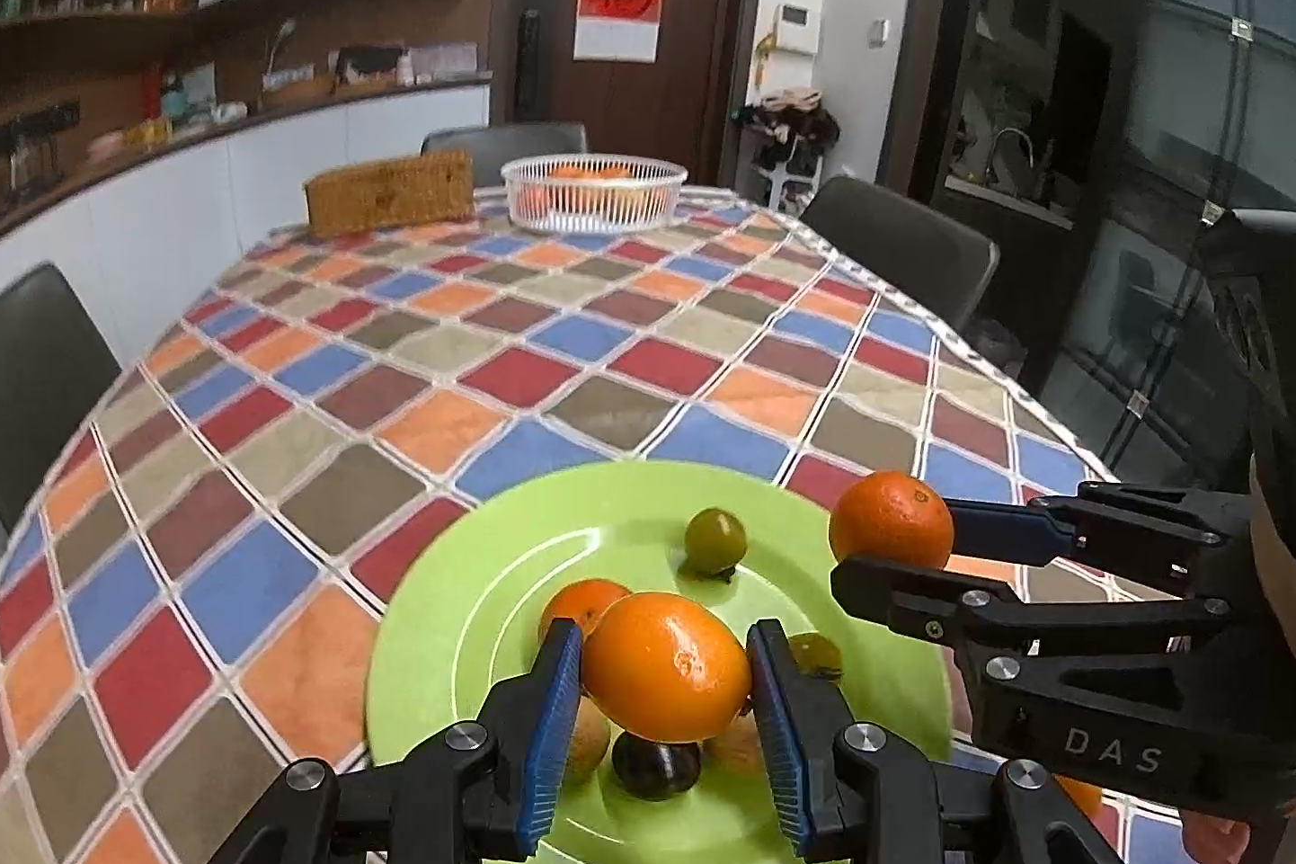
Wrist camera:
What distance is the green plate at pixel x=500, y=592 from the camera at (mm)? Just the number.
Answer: 219
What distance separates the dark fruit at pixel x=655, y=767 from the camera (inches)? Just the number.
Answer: 6.2
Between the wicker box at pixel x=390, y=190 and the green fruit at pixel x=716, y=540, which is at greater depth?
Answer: wicker box
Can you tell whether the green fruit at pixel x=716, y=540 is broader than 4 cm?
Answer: No.
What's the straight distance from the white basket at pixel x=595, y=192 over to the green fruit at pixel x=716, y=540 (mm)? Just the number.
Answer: 595
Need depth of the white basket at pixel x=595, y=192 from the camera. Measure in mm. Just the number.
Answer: 646
